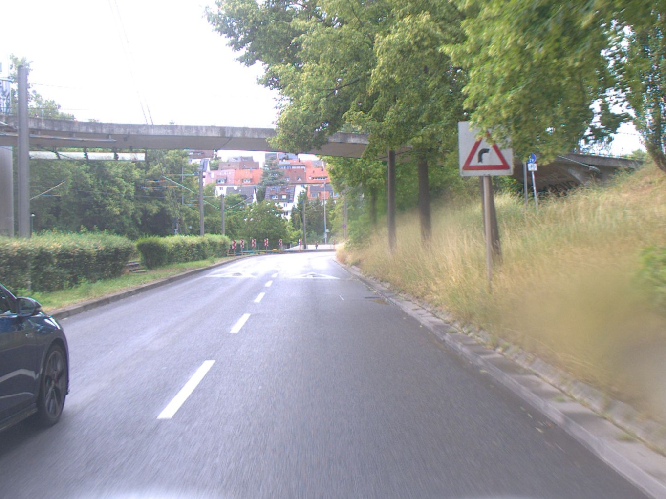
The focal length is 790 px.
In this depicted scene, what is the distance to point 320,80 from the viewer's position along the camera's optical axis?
18.1 metres

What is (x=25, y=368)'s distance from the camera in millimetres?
5620

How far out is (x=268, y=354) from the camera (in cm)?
993

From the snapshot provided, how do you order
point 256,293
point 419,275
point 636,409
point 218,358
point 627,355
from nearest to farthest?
1. point 636,409
2. point 627,355
3. point 218,358
4. point 419,275
5. point 256,293

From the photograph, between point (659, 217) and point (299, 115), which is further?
point (299, 115)

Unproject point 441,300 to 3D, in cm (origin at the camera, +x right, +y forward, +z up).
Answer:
(200, 1456, -89)

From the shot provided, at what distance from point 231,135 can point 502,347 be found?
2295 centimetres

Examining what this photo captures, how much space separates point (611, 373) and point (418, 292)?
11217 millimetres

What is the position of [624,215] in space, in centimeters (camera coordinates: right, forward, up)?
(655, 1769, 73)

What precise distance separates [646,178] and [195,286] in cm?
2035

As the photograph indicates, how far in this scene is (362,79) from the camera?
680 inches

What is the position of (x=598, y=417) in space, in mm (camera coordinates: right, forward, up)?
(2029, 6033, -1221)

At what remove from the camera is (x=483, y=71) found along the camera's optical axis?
10778 mm

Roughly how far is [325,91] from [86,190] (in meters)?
64.2

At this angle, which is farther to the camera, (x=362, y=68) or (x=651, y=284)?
(x=362, y=68)

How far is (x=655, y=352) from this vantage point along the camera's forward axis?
19.9 ft

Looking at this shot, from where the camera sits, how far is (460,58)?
11.4 meters

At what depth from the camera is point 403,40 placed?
41.2 ft

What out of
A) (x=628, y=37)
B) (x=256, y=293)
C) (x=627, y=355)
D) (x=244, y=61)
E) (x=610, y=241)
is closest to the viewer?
(x=627, y=355)

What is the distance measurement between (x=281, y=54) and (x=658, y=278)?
16098mm

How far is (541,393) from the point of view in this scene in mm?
7116

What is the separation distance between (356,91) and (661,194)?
7.02 metres

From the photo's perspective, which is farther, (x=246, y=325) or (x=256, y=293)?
(x=256, y=293)
